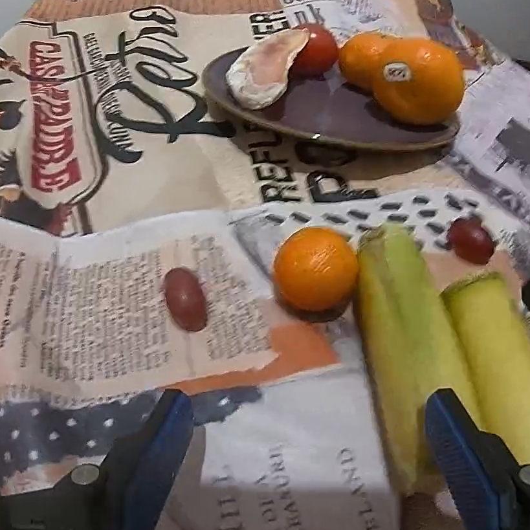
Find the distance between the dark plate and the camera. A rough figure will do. About 11 inches.
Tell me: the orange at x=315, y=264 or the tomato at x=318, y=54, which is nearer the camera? The orange.
